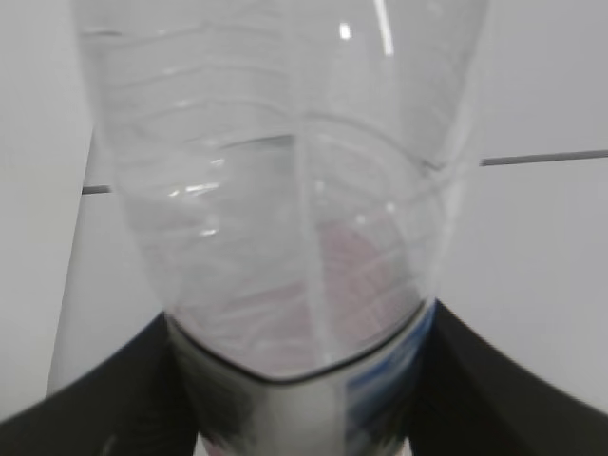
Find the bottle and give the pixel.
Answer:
[286,218]

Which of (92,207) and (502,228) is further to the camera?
(92,207)

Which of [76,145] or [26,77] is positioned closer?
[26,77]

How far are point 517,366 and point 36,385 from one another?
374 millimetres

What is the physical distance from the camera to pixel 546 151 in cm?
39.4

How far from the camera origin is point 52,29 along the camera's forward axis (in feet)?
1.399

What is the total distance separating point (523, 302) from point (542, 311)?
0.014 m

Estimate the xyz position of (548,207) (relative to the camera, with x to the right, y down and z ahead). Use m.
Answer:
(0.192, -0.003, 0.371)

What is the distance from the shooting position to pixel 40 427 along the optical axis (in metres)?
0.062

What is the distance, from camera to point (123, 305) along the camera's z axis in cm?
39.5

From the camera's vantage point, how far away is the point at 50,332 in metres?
0.380

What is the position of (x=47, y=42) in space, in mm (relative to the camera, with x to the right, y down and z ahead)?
(-229, -150, 417)

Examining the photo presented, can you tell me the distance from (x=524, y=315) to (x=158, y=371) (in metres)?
0.321

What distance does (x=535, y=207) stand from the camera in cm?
37.2

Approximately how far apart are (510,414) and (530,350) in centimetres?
30.1

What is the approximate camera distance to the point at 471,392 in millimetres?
71

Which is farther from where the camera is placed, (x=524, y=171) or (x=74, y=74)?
(x=74, y=74)

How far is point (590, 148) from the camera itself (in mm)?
393
